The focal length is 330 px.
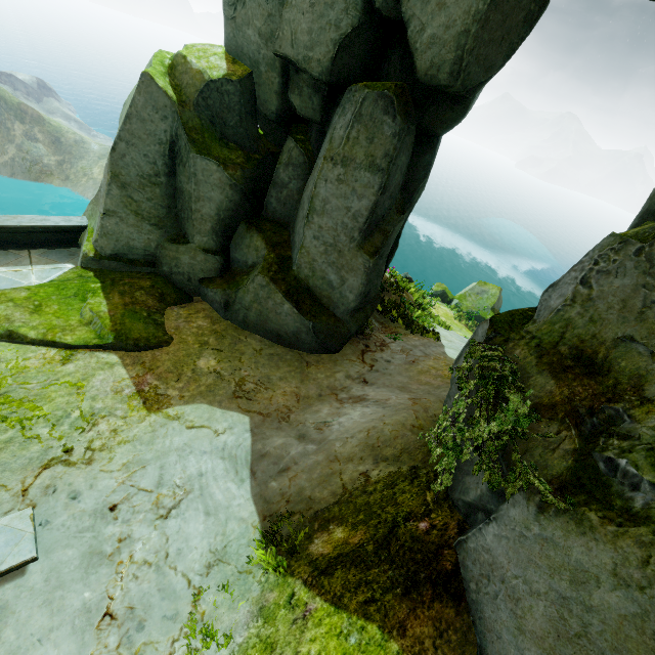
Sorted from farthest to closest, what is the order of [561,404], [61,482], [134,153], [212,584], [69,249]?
1. [69,249]
2. [134,153]
3. [61,482]
4. [212,584]
5. [561,404]

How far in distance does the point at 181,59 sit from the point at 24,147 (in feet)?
130

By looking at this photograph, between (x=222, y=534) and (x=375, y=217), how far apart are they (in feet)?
25.9

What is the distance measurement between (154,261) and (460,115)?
9739 millimetres

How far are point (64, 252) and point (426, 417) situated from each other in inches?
499

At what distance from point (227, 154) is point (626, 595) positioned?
11437mm

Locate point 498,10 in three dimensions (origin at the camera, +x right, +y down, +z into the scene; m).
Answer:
(3.06, -5.65, 5.84)

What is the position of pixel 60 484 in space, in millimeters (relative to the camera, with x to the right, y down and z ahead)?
(-4579, 2698, 5625)

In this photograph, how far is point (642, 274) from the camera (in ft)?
13.6

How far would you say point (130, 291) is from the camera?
935cm

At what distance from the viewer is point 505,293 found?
236ft

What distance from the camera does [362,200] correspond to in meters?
8.40

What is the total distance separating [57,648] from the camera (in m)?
4.29

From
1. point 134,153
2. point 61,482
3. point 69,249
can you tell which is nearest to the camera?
point 61,482

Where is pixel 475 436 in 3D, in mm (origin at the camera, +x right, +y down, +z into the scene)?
(1891, 1394, 4188)

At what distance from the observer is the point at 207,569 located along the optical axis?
17.8 feet

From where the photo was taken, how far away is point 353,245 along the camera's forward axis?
8.99 meters

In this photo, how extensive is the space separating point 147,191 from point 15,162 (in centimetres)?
3877

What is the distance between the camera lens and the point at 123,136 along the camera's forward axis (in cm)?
875

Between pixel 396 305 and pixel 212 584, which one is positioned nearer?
pixel 212 584

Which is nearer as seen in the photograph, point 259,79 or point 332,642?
point 332,642

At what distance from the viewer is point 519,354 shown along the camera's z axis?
4.61 m

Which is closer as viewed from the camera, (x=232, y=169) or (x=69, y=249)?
(x=232, y=169)
